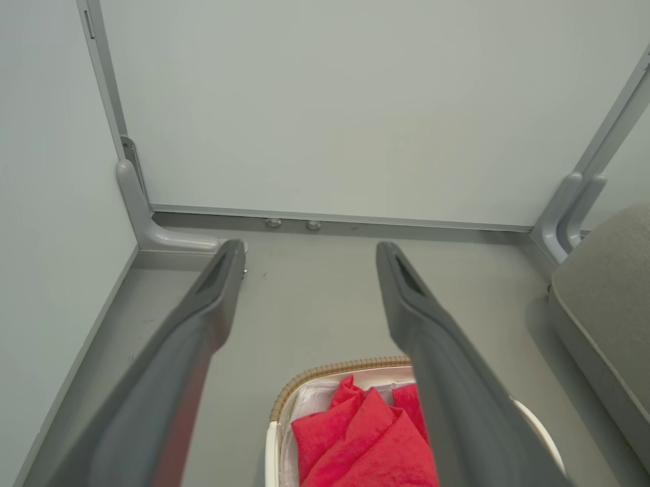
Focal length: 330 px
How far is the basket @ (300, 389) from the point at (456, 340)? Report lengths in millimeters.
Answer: 358 millimeters
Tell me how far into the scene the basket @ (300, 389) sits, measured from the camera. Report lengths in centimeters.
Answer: 39.4 centimeters
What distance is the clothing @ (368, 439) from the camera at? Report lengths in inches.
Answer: 13.9 inches
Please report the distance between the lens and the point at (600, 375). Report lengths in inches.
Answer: 21.5 inches
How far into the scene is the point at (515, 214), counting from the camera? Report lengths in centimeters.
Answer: 82.9 centimeters
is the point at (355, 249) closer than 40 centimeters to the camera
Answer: no
